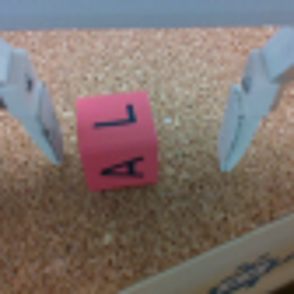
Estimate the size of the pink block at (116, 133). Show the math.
Actual size ~ 4.4 cm
Endpoints: (111, 94), (123, 184)
Size in pixels = sqrt((123 - 111)**2 + (184 - 94)**2) = 91 px
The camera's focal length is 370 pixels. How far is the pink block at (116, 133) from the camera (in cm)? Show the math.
Depth = focal length * actual size / size in pixels = 370 * 4.4 / 91 = 17.9 cm
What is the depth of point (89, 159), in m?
0.165
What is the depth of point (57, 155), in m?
0.184
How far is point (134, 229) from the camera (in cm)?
17.5
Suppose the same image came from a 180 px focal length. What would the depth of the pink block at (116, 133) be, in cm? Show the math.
Depth = focal length * actual size / size in pixels = 180 * 4.4 / 91 = 8.7 cm
